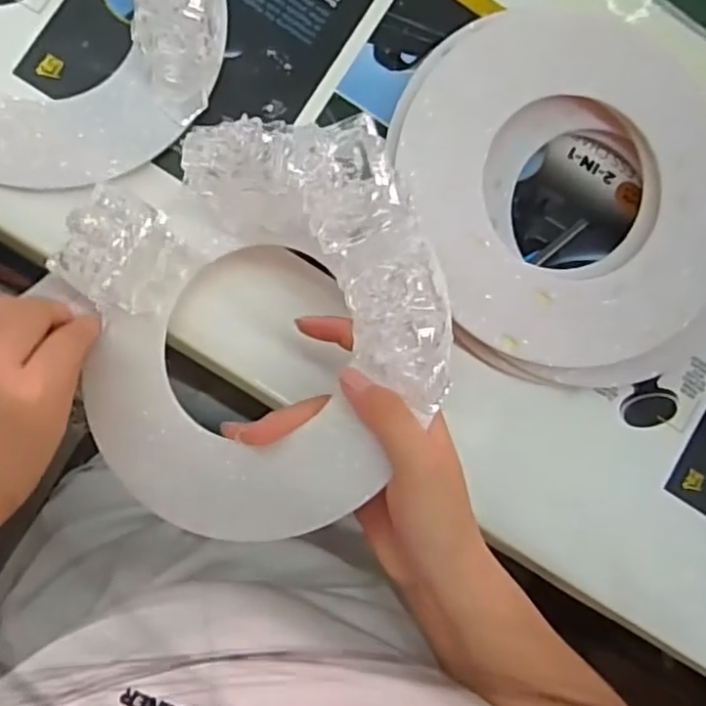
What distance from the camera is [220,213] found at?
14.10 inches

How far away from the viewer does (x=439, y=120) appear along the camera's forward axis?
36.5 centimetres

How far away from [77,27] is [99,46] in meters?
0.015

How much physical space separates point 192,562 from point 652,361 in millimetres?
300

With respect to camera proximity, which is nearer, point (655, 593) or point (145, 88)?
point (145, 88)

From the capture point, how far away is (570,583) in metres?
0.411

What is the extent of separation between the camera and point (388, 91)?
1.315 feet

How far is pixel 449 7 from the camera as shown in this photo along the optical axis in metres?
0.409

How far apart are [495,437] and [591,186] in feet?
0.540

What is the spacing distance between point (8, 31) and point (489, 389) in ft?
1.110

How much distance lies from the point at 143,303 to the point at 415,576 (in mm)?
196

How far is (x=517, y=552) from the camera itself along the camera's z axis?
405mm

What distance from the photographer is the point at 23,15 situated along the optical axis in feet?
1.244

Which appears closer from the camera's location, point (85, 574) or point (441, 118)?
point (441, 118)

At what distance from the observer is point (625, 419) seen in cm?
41.3

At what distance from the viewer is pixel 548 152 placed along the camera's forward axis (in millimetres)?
411

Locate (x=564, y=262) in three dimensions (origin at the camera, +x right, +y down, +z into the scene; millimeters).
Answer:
(128, -55, 409)

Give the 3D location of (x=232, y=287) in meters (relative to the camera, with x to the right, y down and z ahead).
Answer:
(-0.066, -0.035, 0.370)

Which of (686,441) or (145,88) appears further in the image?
(686,441)

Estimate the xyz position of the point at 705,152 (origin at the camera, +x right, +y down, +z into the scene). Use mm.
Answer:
(201, -114, 385)

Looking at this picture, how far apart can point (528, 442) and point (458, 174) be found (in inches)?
6.47
